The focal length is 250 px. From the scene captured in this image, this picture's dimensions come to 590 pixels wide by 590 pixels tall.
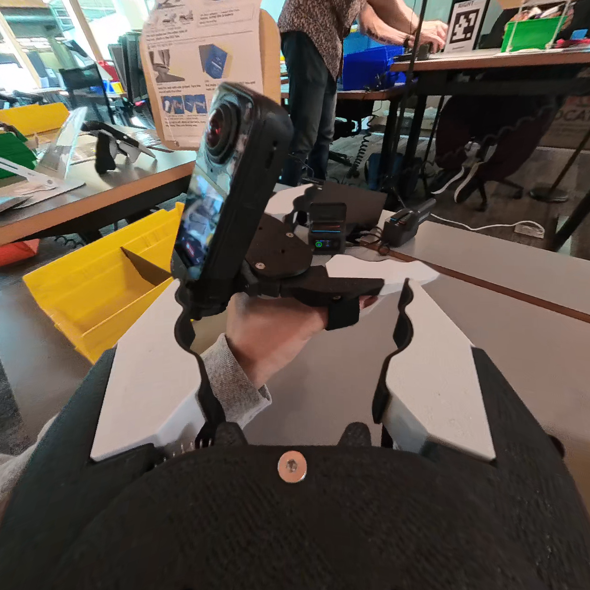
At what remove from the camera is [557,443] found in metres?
0.259

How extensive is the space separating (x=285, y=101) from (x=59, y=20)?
18.559ft

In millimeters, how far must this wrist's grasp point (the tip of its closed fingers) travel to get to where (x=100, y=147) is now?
831

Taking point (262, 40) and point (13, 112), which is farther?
point (13, 112)

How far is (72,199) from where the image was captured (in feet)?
1.845

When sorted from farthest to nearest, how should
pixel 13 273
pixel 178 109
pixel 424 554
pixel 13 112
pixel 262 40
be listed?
pixel 13 273 → pixel 13 112 → pixel 178 109 → pixel 262 40 → pixel 424 554

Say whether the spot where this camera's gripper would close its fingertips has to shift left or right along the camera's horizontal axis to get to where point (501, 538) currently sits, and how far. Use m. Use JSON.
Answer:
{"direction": "right", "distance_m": 0.035}

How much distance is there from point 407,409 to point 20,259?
2.680 meters

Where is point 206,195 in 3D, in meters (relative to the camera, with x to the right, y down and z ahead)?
(-0.044, -0.049, 0.123)

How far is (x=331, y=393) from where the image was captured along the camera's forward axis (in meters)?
0.316

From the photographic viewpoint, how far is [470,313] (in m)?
0.389

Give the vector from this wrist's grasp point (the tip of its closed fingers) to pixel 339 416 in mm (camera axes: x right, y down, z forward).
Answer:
(53, 158, 142)

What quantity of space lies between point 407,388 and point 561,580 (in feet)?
0.124

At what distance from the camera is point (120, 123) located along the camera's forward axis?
3509 mm

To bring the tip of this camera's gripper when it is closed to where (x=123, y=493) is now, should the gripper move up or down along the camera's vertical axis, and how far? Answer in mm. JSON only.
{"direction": "down", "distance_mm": 51}

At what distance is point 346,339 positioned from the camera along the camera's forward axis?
373mm

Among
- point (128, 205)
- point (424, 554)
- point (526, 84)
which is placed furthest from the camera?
point (526, 84)

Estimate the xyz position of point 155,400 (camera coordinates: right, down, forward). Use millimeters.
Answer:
(-38, 29, 67)

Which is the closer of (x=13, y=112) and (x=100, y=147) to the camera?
(x=100, y=147)

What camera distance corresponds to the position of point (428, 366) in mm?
76

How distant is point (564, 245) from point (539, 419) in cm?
186.2

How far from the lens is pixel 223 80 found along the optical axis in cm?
53.9

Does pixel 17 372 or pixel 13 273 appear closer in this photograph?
pixel 17 372

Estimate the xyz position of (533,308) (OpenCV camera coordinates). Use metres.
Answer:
(0.372, 0.020, 0.387)

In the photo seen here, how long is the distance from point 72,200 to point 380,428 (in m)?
0.753

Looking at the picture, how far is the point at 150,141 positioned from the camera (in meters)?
0.947

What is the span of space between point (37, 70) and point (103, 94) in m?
4.740
